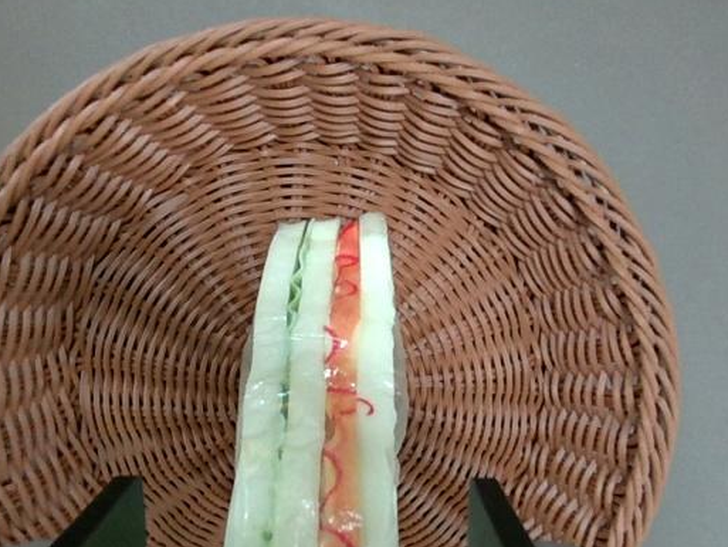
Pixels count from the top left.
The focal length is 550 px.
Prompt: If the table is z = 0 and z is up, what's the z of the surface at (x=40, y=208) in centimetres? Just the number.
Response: 4.3

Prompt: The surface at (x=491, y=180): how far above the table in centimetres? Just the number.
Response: 3.4

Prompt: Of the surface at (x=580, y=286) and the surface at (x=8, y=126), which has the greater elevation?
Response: surface at (x=580, y=286)

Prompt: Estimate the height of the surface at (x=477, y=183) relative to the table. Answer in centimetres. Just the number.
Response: 2.5

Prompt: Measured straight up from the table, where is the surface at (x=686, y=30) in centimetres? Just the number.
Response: 0.0

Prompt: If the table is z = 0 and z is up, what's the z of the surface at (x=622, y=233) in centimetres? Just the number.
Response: 5.5

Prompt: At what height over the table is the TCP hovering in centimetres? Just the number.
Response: 10.7

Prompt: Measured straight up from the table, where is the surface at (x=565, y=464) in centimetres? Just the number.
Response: 3.3

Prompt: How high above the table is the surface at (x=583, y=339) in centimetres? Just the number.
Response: 3.6

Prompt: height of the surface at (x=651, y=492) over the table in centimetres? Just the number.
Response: 6.0

